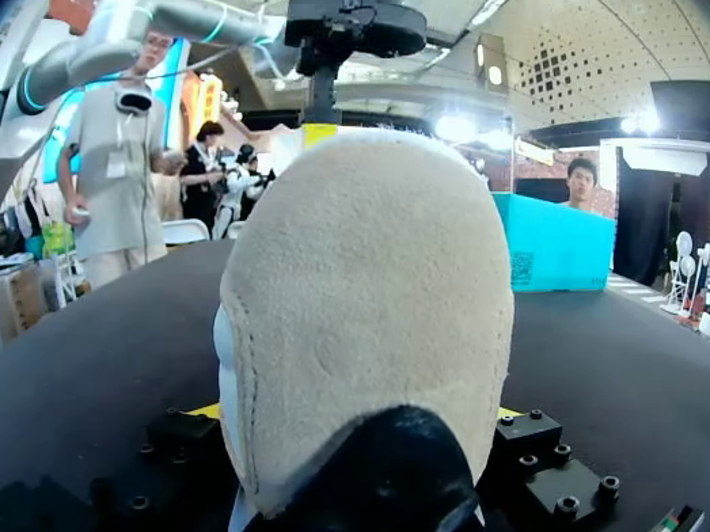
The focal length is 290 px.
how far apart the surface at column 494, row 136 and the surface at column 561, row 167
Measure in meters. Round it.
It's about 1.72 meters.
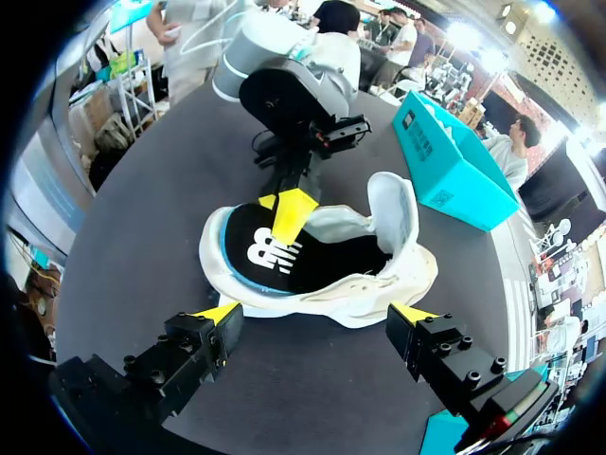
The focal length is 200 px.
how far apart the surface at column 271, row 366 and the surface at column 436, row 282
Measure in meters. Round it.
It's about 0.29 meters.
